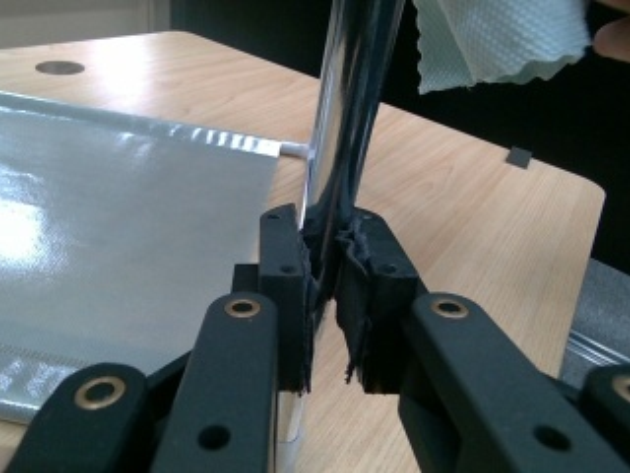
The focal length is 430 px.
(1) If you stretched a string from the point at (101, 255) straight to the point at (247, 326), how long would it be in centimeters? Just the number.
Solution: 18.9
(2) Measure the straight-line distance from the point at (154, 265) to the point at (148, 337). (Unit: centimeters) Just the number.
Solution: 5.1
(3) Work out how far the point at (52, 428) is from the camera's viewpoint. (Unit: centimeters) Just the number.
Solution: 4.9
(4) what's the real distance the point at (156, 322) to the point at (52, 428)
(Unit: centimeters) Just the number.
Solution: 15.6
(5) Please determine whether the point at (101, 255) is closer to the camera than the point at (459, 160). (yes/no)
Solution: yes
